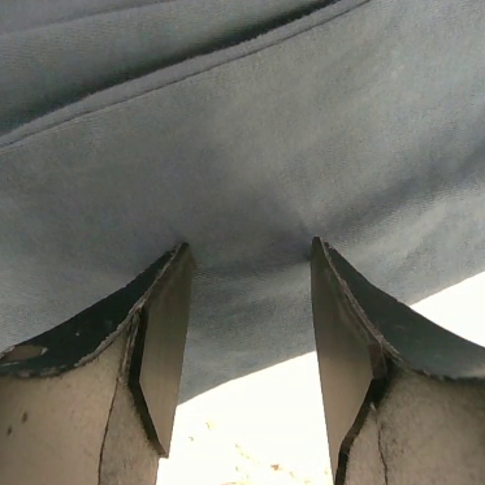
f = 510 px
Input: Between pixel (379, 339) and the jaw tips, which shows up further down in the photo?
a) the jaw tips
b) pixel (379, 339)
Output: b) pixel (379, 339)
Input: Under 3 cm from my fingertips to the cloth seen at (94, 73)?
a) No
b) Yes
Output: a) No
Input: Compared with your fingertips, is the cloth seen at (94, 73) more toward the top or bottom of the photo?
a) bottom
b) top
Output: b) top
